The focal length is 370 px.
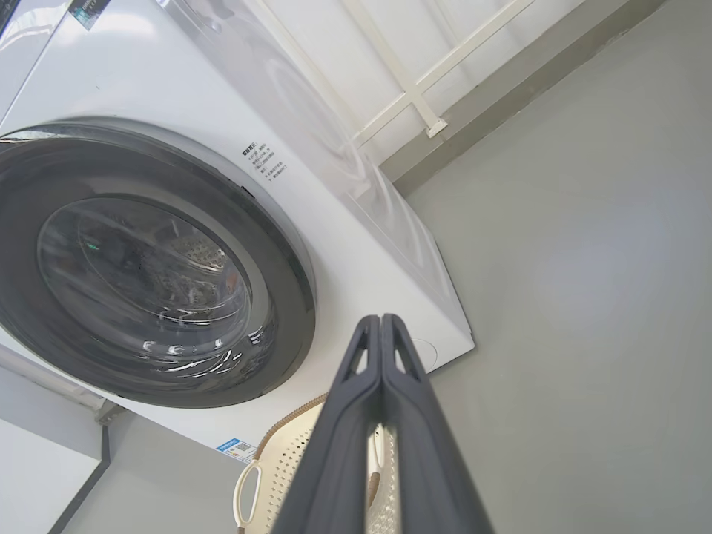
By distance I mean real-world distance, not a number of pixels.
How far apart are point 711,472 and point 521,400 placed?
0.211 metres

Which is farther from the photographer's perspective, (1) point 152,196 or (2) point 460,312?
(2) point 460,312

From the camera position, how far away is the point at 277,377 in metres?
0.542

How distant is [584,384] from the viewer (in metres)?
0.456

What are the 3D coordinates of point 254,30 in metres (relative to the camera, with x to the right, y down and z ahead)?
(-0.147, -0.343, 0.518)

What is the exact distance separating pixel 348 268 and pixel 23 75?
0.391 metres

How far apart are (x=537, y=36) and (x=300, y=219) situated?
1.095m

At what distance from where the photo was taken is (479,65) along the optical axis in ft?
3.611

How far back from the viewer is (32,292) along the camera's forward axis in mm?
490

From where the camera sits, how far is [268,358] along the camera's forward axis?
1.705 ft

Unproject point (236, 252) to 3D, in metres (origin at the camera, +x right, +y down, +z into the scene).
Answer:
(-0.141, -0.018, 0.430)

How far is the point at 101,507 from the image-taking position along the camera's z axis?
1.259m

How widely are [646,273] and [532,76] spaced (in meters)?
0.769

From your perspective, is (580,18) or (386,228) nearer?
(386,228)

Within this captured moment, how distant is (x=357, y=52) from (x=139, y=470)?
59.75 inches

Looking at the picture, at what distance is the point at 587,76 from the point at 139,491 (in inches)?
70.51

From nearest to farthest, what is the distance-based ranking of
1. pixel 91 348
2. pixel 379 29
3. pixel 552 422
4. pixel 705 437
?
pixel 705 437 < pixel 552 422 < pixel 91 348 < pixel 379 29

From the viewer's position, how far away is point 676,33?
30.67 inches

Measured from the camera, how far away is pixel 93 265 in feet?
1.647

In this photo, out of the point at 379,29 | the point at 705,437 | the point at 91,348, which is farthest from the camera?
the point at 379,29

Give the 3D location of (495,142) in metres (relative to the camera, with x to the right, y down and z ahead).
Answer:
(0.401, -0.362, 1.033)

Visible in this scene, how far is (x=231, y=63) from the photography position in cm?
38.2

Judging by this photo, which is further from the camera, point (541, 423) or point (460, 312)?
point (460, 312)
